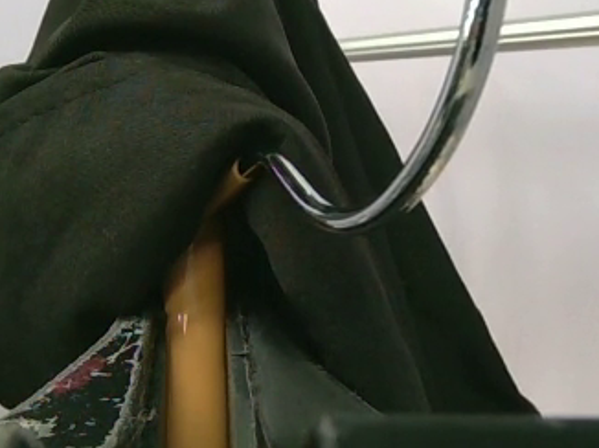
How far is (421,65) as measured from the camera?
2.582 feet

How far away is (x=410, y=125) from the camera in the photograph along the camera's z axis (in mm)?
829

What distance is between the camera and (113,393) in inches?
3.42

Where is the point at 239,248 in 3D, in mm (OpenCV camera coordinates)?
(-10, 4, 120)

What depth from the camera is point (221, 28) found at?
0.127 m

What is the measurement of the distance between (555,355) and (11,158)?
2.540 ft

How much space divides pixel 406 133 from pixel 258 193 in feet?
2.421

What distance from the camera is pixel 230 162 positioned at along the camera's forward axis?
4.30 inches

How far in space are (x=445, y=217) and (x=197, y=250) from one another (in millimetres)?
752

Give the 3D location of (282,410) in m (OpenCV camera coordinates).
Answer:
(-0.002, 0.021, 0.082)

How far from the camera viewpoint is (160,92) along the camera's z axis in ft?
0.385

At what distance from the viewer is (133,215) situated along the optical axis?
108 millimetres

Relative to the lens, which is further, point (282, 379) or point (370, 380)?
point (370, 380)

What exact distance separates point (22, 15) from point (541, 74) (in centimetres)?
56.6

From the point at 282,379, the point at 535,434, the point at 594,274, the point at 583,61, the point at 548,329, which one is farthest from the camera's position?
the point at 548,329

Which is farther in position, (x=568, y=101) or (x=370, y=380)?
(x=568, y=101)

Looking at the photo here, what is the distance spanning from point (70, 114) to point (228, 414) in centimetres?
6.0

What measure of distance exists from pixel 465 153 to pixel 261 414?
0.742 meters

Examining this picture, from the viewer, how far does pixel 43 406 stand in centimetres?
8.2

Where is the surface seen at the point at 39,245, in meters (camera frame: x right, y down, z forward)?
(-0.044, 0.004, 0.119)

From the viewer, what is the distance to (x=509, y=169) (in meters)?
0.766

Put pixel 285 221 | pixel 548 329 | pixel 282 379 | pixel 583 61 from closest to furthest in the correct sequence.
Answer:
pixel 282 379 < pixel 285 221 < pixel 583 61 < pixel 548 329

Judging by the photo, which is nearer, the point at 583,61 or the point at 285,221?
the point at 285,221
